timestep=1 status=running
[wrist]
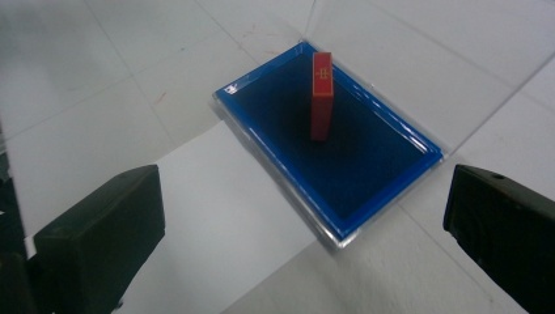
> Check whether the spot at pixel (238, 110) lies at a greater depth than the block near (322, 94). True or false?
True.
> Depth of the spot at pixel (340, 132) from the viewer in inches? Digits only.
7.1
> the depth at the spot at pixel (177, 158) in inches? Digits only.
7.8
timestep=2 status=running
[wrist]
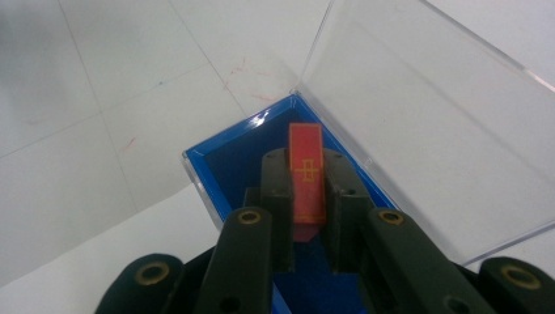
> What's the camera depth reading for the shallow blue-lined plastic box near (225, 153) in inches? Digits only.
6.8
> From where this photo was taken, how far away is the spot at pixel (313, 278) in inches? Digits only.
5.5
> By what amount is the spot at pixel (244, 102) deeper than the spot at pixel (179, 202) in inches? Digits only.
1.3
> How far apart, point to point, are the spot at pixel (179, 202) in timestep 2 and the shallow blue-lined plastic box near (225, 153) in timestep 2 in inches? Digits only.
1.7
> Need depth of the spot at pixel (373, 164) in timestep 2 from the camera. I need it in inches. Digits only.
7.2
